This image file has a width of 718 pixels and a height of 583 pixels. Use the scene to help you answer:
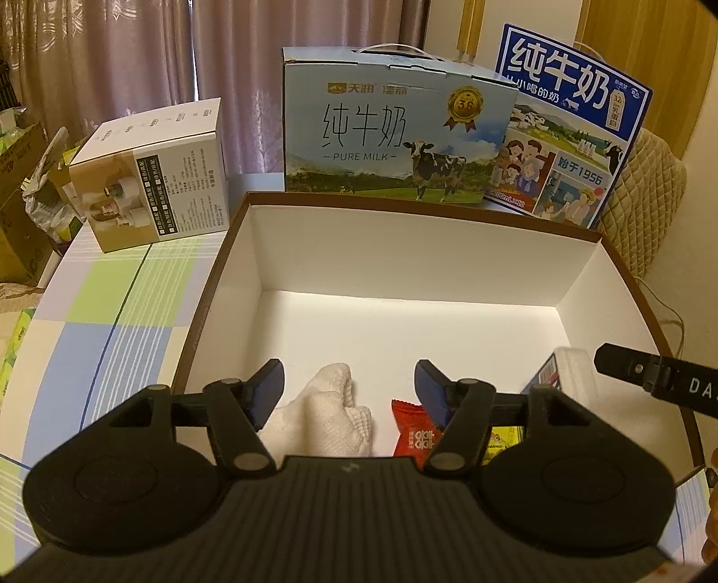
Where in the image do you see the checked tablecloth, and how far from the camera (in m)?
(112, 314), 0.294 m

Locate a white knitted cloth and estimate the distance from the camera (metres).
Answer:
(330, 417), 0.193 metres

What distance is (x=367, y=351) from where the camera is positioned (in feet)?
0.982

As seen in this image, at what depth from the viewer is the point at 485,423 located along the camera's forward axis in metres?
0.074

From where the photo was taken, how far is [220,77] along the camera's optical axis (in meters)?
1.011

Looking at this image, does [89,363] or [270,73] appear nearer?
[89,363]

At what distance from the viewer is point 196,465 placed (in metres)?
0.055

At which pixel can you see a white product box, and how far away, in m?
(157, 180), 0.309 m

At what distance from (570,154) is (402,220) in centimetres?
32.5

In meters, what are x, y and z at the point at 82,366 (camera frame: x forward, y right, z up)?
(0.248, -0.268, -0.079)

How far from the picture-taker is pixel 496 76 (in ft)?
1.077

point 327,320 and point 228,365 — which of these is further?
point 327,320

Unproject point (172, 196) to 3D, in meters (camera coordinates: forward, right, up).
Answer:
(0.332, -0.201, 0.102)

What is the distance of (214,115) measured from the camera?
0.325 m

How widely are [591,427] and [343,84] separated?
336 mm

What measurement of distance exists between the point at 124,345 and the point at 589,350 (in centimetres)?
47.2

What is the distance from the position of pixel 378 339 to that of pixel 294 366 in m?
0.082

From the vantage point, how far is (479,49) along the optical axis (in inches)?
24.64

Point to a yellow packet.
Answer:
[505,442]

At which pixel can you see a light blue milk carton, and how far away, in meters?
[395, 130], 0.342 meters

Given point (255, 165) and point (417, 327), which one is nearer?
point (417, 327)

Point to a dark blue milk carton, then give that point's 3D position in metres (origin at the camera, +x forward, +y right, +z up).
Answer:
(561, 148), at (0.382, 0.300, 0.198)

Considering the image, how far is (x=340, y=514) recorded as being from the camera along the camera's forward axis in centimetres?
4.7
